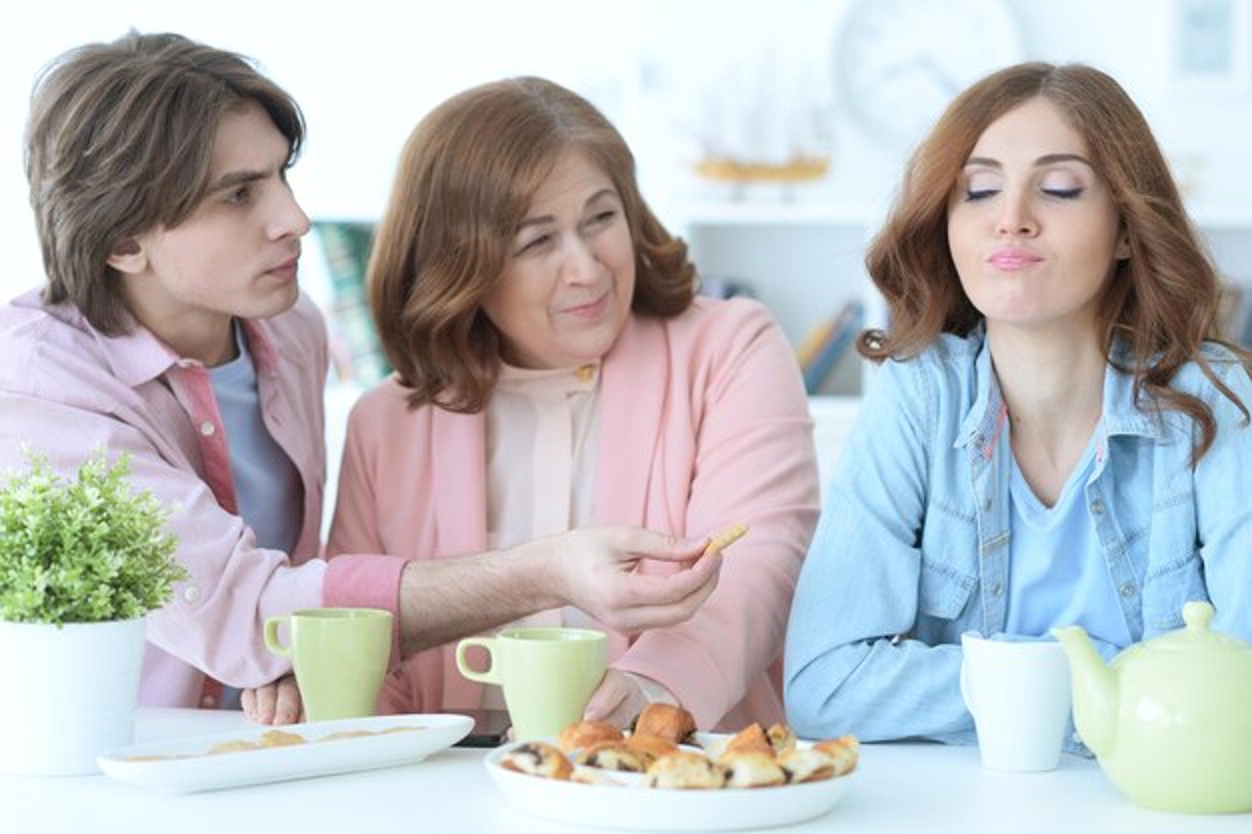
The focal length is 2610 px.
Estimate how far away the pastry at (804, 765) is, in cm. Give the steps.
Endpoints: (783, 769), (834, 761)
Actual size ≈ 3.6 cm
Apparent size = √((834 − 783)² + (769 − 761)²) = 52 px
Distance = focal length × actual size ÷ apparent size = 2610 × 3.6 ÷ 52 = 180.7 cm
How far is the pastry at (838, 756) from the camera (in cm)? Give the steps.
Endpoints: (812, 747), (860, 747)
Actual size ≈ 3.3 cm
Apparent size = 860 − 812 = 48 px
Distance = focal length × actual size ÷ apparent size = 2610 × 3.3 ÷ 48 = 179.4 cm
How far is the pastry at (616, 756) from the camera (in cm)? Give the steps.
Endpoints: (578, 754), (648, 760)
Actual size ≈ 4.8 cm
Apparent size = √((648 − 578)² + (760 − 754)²) = 70 px
Distance = focal length × actual size ÷ apparent size = 2610 × 4.8 ÷ 70 = 179.0 cm
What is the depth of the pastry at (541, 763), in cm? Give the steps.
Endpoints: (503, 756), (574, 768)
Actual size ≈ 5.0 cm
Apparent size = √((574 − 503)² + (768 − 756)²) = 72 px
Distance = focal length × actual size ÷ apparent size = 2610 × 5.0 ÷ 72 = 181.2 cm
